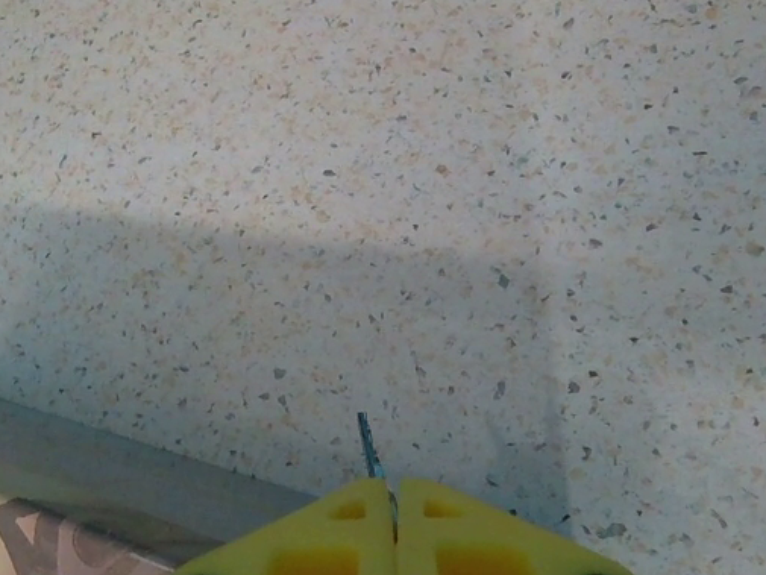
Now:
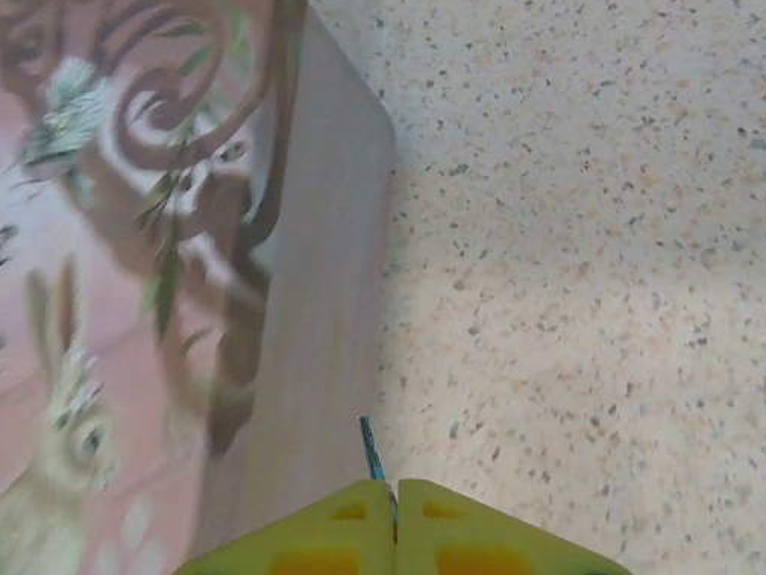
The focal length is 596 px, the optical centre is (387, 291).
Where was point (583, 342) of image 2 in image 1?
out of view
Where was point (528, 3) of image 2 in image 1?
[727, 291]
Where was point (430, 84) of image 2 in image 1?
[573, 387]
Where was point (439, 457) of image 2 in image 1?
out of view
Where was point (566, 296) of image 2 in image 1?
out of view
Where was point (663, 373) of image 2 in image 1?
out of view
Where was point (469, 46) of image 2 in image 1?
[634, 340]
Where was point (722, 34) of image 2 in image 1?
out of view
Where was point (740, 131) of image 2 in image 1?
out of view
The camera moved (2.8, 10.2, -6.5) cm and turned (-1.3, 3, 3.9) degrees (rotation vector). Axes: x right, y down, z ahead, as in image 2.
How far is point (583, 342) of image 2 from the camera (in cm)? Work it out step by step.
Same point in image 1: out of view, so can't triangulate
Estimated depth: about 20.3 cm
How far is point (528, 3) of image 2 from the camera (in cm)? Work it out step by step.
Same point in image 1: (727, 291)
Lens distortion: small
With the camera's turn undone = (727, 291) rotated by (1.3, -3, -3.9) degrees = (686, 256)
Parallax in y = 256 - 3 = 253 px
Pixels from centre = 256 - 291 = -35 px
Depth = (focal length * move down - pixels from centre * move ahead) / parallax = (596 * 10.2 - (-35) * (-6.5)) / 253 = (6079.2 - 227.5) / 253 = 5851.7 / 253 = 23.1 cm
